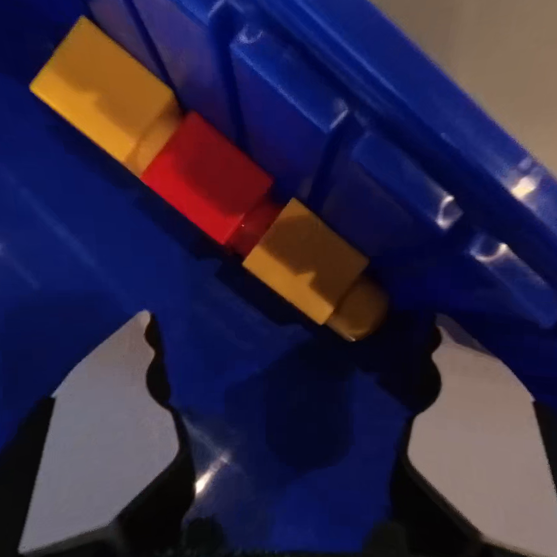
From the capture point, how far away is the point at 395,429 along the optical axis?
16.6cm

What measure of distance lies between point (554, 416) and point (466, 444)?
2.4 centimetres

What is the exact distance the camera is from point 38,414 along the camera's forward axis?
0.078 m

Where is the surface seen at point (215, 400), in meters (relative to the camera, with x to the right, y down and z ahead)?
(-0.030, 0.061, 0.167)

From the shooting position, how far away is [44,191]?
0.562 feet

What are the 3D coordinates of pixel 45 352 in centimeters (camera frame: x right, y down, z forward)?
(-10.9, 3.7, 16.9)

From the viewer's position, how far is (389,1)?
6.83 inches

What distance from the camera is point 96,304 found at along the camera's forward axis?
6.67 inches

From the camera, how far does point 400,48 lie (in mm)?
71

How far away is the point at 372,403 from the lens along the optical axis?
0.167 meters

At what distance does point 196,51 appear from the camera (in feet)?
0.318

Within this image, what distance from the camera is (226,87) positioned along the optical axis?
0.338 feet

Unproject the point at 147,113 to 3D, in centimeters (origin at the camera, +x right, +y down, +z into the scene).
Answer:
(-4.5, -5.5, 13.9)
